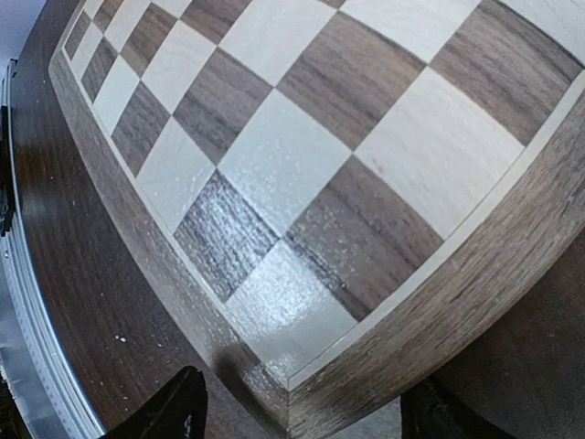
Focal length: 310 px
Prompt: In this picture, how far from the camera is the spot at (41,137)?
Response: 8.6 inches

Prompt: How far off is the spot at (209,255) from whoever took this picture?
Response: 3.9 inches

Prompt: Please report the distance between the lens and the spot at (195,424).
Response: 3.3 inches

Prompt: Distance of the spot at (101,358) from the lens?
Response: 6.9 inches

